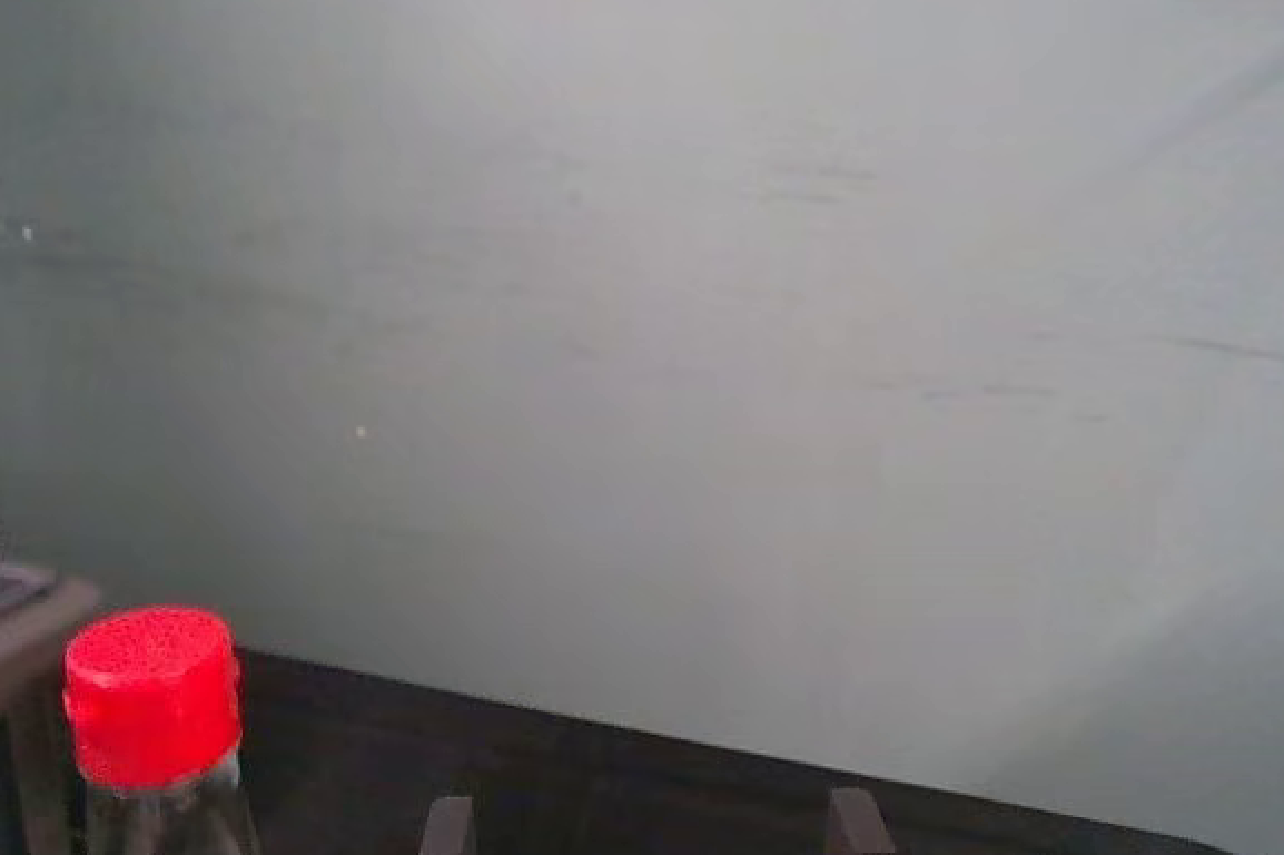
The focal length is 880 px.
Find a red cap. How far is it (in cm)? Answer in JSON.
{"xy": [150, 695], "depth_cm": 15.4}
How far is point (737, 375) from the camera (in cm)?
68.2
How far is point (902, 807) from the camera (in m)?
0.412
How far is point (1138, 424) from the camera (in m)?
0.629
